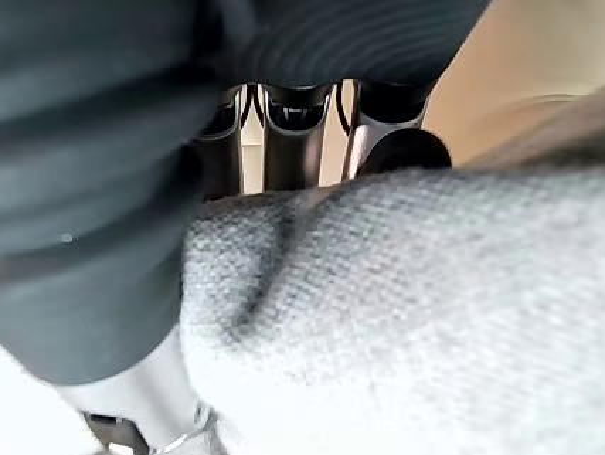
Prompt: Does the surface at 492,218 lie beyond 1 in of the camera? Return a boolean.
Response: True

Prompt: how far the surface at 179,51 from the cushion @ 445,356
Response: 2.1 in

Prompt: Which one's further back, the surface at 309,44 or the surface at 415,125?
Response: The surface at 415,125

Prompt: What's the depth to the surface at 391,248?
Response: 2.6 in

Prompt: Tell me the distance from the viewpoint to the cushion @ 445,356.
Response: 2.4 in

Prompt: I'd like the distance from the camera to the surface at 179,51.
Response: 2.0 in

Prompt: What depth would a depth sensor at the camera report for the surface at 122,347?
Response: 2.4 in

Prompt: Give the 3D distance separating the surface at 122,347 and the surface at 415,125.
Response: 3.8 in

